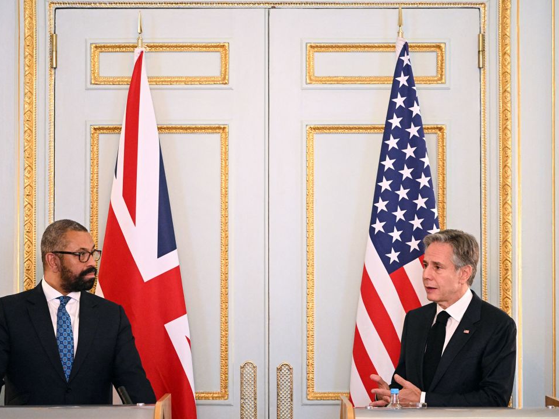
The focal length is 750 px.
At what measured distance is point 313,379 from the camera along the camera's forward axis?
14.1ft

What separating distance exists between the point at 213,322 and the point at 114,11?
6.19 ft

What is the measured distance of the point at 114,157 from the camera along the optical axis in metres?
4.30

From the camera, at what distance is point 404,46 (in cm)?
422

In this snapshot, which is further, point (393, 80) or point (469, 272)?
point (393, 80)

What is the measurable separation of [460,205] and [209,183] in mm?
1449

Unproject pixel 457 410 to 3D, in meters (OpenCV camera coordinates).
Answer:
(0.64, 0.72, 2.70)

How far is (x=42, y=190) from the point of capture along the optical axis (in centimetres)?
424

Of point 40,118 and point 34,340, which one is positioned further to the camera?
point 40,118

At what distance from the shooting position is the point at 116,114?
4.30 meters

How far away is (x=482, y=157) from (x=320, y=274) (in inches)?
45.2

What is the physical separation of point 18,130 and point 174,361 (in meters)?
1.57

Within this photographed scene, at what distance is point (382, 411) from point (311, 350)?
157 cm

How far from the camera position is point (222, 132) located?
4.31 metres

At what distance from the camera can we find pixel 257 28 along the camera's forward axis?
14.2 feet

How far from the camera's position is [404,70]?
13.8ft

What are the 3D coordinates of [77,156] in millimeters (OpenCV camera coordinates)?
(-1160, -305, 4270)

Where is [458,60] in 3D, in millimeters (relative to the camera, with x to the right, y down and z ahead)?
(1037, -865, 4350)

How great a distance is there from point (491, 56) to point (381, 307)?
1587mm

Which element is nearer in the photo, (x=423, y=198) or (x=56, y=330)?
(x=56, y=330)

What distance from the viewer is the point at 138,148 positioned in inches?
162
